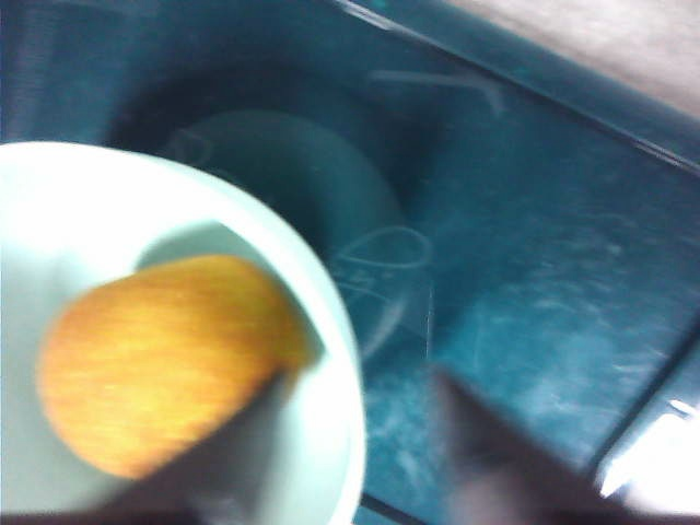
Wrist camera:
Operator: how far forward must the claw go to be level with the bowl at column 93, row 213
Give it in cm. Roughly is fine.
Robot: 2 centimeters.
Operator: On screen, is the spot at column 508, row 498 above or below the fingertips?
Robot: Below.
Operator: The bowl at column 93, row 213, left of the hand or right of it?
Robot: Left.
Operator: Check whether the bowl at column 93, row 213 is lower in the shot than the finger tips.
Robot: No.
